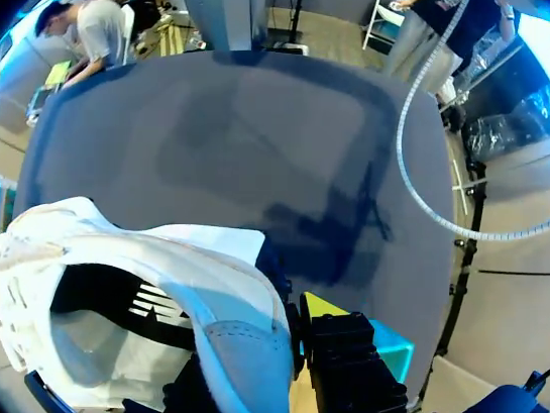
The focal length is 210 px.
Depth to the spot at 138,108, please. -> About 441 millimeters
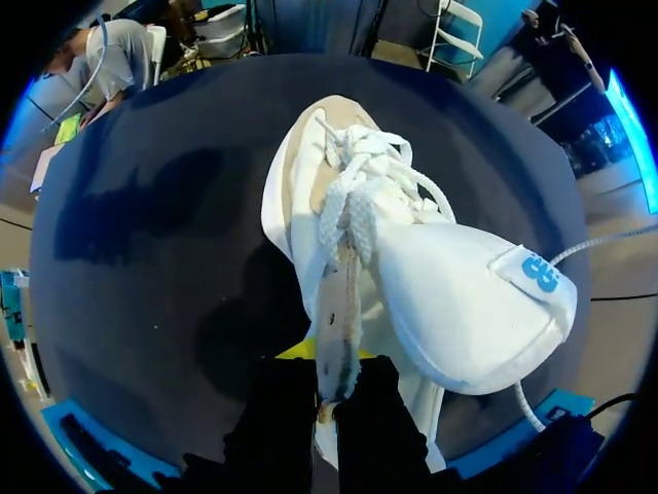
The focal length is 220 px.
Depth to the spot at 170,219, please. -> About 189 millimeters
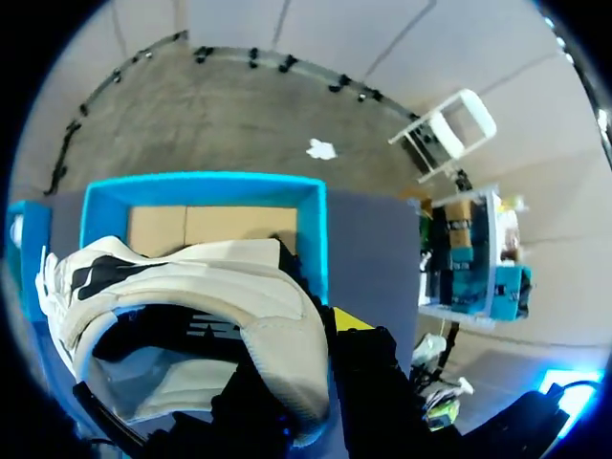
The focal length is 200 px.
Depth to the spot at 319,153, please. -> About 1282 millimeters
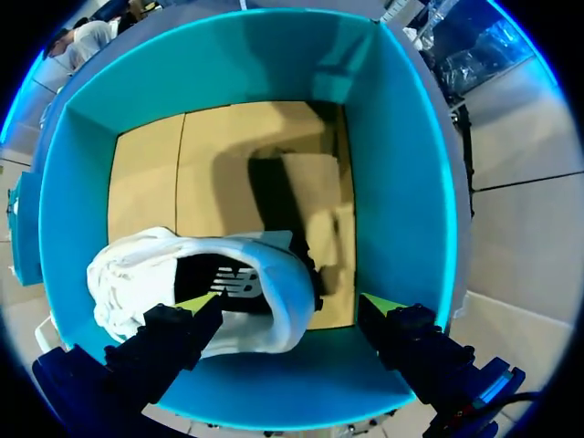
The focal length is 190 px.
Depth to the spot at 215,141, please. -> About 208 millimeters
